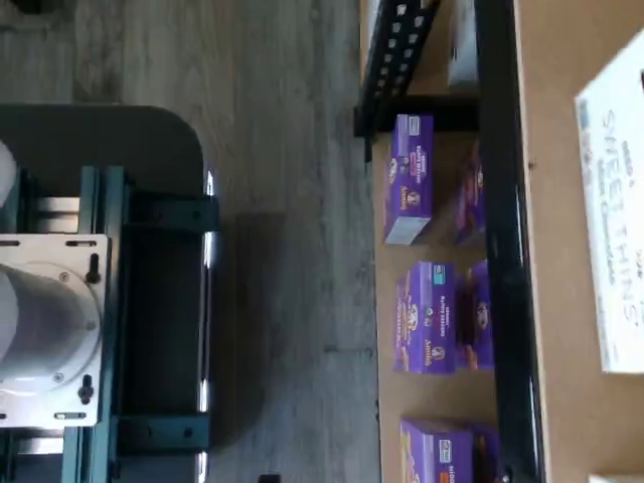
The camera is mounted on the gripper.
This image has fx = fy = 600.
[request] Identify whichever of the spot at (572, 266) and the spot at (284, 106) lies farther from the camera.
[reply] the spot at (284, 106)
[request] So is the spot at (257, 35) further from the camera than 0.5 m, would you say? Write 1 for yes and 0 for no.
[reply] 1
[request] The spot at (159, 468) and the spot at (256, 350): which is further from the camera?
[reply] the spot at (256, 350)
